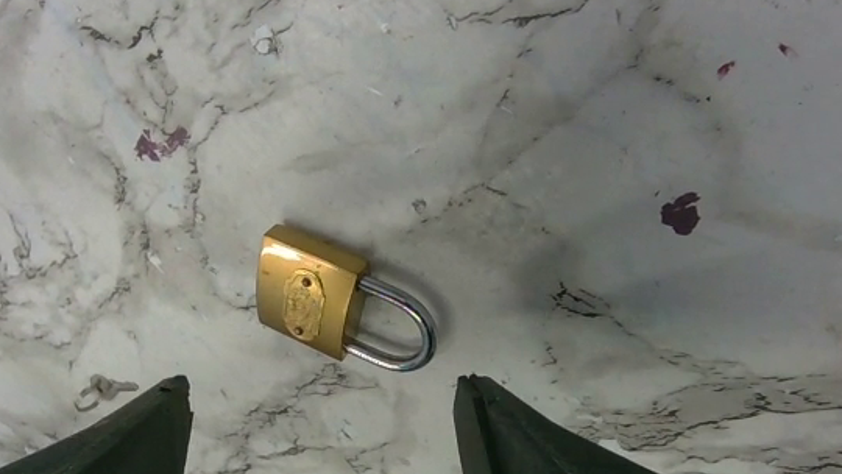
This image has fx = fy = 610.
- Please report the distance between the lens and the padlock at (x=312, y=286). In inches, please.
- 7.0 in.
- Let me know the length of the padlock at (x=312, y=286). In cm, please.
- 5.8 cm.
